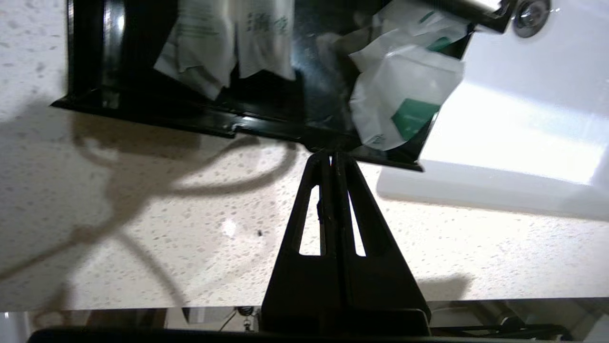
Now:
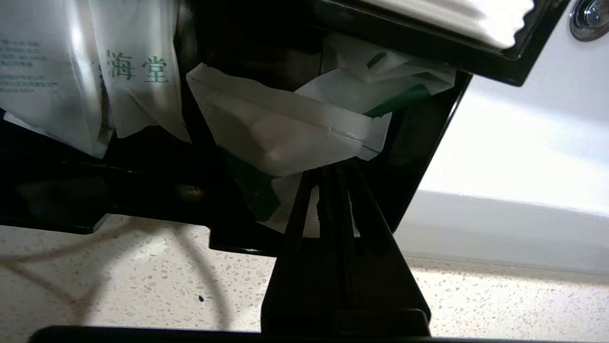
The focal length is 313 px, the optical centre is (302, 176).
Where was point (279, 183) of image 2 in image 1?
[355, 105]
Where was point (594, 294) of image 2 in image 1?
[548, 223]
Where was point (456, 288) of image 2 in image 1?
[452, 219]
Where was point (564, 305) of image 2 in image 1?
[528, 233]
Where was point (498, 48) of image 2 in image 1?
[490, 11]
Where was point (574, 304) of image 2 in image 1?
[535, 232]
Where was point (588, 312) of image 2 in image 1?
[545, 239]
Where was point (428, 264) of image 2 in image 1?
[432, 198]
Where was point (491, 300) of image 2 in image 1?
[477, 230]
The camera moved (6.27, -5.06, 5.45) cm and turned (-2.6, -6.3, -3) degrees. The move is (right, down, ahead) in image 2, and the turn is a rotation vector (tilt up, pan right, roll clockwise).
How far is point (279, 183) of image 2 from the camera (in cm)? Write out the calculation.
Match in image 1: (355, 105)
Lens distortion: small
With the camera's turn undone = (355, 105) rotated by (2.6, 6.3, 3) degrees = (396, 92)
Shift in x = 396 − 279 = 117 px
Pixels from centre = 396 − 302 = 94 px
Depth = (focal length × move right − pixels from centre × move ahead) / shift = (313 × 6.27 − 94 × 5.45) / 117 = (1962.51 − 512.3) / 117 = 1450.21 / 117 = 12.4 cm
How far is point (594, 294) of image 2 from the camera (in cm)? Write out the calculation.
Match in image 1: (548, 223)
Lens distortion: small
With the camera's turn undone = (548, 223) rotated by (2.6, 6.3, 3) degrees = (604, 227)
Shift in y = 227 − 294 = -67 px
Pixels from centre = 227 − 176 = 51 px
Depth = (focal length × move down − pixels from centre × move ahead) / shift = (313 × (-5.06) − 51 × 5.45) / (-67) = (-1583.78 − 277.95) / (-67) = -1861.73 / (-67) = 27.8 cm
